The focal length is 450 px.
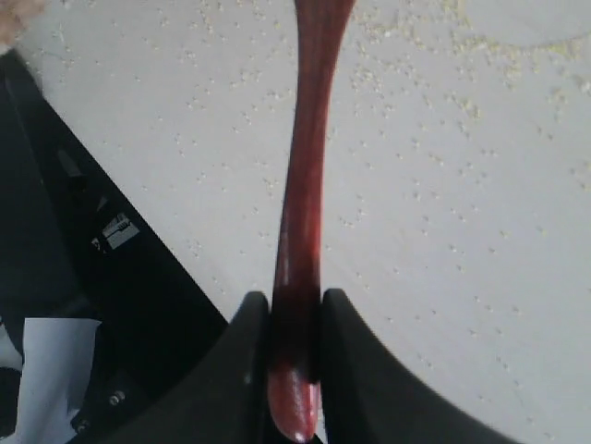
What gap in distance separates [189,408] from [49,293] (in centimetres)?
44.2

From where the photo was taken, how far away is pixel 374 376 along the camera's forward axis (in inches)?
3.06

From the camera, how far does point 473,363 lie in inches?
9.93

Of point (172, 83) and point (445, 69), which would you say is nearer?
point (445, 69)

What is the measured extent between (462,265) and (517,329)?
4.3 centimetres

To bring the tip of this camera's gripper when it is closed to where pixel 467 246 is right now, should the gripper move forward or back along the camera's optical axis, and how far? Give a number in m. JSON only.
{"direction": "forward", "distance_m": 0.125}

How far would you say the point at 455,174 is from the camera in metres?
0.243

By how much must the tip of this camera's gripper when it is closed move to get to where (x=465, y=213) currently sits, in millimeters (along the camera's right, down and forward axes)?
(92, -26, 123)

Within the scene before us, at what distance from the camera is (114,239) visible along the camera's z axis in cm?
52.0

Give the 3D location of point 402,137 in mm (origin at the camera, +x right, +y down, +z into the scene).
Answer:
(59, -36, 250)

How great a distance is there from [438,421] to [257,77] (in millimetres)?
241

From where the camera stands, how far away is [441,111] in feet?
0.791

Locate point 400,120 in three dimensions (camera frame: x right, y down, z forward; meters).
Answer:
(0.058, -0.045, 0.249)

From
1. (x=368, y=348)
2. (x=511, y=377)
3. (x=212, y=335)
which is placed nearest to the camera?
(x=368, y=348)

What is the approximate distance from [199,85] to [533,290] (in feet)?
0.743

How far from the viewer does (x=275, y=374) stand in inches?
4.17

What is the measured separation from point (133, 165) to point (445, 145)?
0.680 ft

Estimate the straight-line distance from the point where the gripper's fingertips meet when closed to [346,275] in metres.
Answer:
0.156

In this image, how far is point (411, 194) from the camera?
0.827ft

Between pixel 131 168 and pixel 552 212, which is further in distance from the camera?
pixel 131 168

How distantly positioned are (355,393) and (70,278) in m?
0.429

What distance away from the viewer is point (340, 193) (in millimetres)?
267

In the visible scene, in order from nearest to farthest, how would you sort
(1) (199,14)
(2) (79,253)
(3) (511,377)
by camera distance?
(3) (511,377), (1) (199,14), (2) (79,253)

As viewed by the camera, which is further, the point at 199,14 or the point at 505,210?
the point at 199,14

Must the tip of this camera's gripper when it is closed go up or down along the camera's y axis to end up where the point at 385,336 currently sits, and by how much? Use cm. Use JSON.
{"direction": "down", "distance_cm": 4.6}

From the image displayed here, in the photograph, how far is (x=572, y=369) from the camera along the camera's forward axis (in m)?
0.234

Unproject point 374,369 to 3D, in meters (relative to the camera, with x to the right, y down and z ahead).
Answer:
(0.014, 0.029, 0.080)
